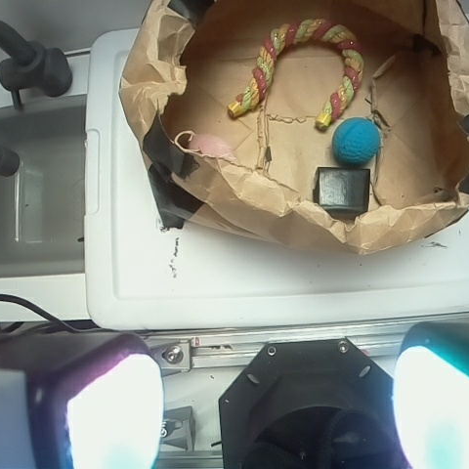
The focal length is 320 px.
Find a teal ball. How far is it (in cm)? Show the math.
Position in the image: (357, 136)
Edge pixels: (332, 141), (380, 141)
Apparent span = 380 - 332 = 48 px
Actual span ≈ 3.9 cm
Distance from the camera = focal length * actual span / apparent span = 320 * 3.9 / 48 = 26.0 cm
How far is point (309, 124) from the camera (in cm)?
29.5
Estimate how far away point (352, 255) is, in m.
0.281
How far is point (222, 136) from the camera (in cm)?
29.4
